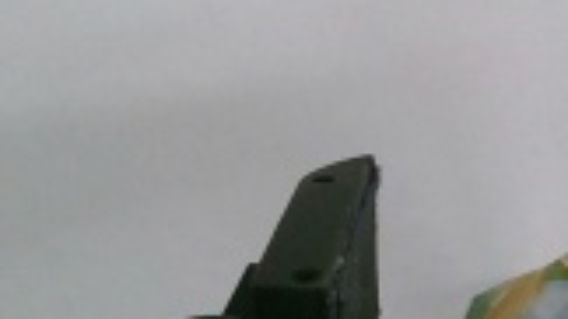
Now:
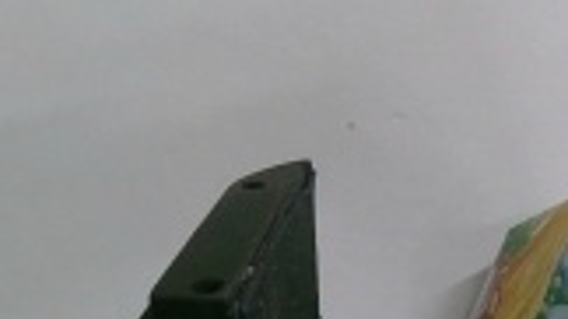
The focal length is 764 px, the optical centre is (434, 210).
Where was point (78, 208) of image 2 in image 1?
[91, 279]
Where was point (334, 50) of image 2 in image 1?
[320, 129]
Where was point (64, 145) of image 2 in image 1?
[79, 222]
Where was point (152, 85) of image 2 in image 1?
[157, 165]
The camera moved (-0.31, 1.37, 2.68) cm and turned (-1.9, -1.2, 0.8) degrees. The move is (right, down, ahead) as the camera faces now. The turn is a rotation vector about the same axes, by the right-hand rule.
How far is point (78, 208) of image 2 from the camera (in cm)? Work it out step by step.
In image 1: (91, 279)
Lens distortion: small
Corrected for the turn = (91, 279) rotated by (1.9, 1.2, -0.8) degrees = (112, 258)
Shift in y = 258 - 208 = 50 px
Pixels from centre = 258 - 210 = 48 px
Depth = (focal length * move down - pixels from centre * move ahead) / shift = (764 * 1.37 - 48 * 2.68) / 50 = (1046.68 - 128.64) / 50 = 918.04 / 50 = 18.4 cm
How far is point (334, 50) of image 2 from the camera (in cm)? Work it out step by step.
In image 1: (320, 129)
Lens distortion: small
Corrected for the turn = (320, 129) rotated by (1.9, 1.2, -0.8) degrees = (335, 105)
Shift in y = 105 - 50 = 55 px
Pixels from centre = 105 - 210 = -105 px
Depth = (focal length * move down - pixels from centre * move ahead) / shift = (764 * 1.37 - (-105) * 2.68) / 55 = (1046.68 - (-281.4)) / 55 = 1328.08 / 55 = 24.1 cm
